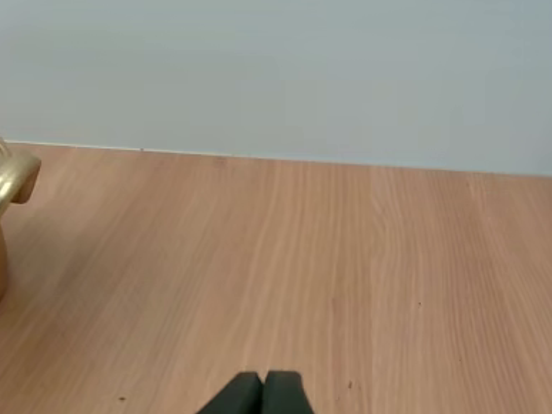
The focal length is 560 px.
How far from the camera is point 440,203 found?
0.426 metres

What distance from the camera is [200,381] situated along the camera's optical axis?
0.278 metres

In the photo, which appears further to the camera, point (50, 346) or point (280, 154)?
point (280, 154)

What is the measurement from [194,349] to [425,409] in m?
0.125

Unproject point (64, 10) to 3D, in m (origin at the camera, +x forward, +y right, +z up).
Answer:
(0.453, -0.161, 0.150)

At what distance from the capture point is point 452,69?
0.434 metres

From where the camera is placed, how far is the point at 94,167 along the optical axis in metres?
0.480

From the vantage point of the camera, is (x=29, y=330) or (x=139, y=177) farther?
(x=139, y=177)

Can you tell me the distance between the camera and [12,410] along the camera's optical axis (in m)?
0.266

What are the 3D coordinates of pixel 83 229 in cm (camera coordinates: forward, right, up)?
(39.9, -13.3, -1.6)

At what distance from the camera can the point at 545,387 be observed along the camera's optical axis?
266 millimetres

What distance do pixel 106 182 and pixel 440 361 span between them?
0.985 ft

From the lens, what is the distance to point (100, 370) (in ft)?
0.940

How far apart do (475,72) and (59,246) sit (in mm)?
334

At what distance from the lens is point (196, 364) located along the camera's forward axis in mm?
288

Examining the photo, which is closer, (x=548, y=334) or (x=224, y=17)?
(x=548, y=334)

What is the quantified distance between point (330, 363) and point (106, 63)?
317 millimetres

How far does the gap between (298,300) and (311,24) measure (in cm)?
22.1

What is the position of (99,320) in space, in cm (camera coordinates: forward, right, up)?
(31.9, -9.9, -6.5)

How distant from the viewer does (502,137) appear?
1.490 ft

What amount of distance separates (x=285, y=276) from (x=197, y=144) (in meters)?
0.191

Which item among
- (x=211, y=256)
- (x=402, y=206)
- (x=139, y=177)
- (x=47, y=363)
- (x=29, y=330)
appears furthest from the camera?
(x=139, y=177)

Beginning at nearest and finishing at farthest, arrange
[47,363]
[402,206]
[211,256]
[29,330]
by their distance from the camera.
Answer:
1. [47,363]
2. [29,330]
3. [211,256]
4. [402,206]
